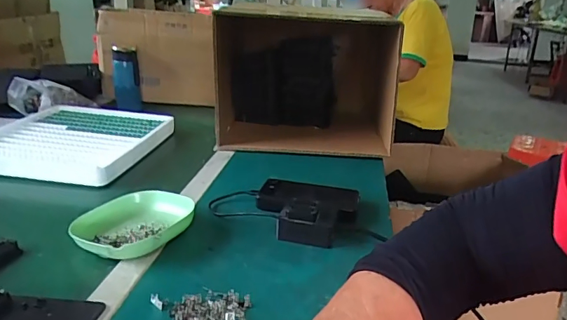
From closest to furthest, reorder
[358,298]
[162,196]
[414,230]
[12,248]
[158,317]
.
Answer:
[358,298] → [414,230] → [158,317] → [12,248] → [162,196]

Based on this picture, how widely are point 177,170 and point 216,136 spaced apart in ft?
0.404

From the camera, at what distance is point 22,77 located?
3.340ft

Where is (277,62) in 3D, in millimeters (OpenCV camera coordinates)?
(-12, -215, 988)

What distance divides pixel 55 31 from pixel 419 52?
193.3 centimetres

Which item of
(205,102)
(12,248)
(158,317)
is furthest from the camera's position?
(205,102)

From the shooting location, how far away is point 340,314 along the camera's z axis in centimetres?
28.1

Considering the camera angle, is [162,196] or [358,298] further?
[162,196]

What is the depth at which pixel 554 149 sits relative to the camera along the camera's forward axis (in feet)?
5.831

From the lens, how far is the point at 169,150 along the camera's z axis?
99.9 cm

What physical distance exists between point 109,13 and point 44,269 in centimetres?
76.3

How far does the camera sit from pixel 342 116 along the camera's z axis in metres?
1.199

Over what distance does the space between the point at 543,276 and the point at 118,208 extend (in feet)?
1.776

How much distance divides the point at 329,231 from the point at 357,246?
45 mm

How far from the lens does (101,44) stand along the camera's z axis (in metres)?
1.134

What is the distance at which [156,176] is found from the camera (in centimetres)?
93.3

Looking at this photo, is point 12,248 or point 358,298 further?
point 12,248

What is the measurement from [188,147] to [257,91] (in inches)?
8.50

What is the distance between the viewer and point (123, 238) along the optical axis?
0.586 m

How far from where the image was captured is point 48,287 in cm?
52.3

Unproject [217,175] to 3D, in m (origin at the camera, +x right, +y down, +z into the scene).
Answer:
(-0.119, 0.028, 0.821)

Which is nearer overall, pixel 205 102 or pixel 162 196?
pixel 162 196

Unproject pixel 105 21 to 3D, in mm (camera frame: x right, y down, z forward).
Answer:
(-431, -336, 1099)
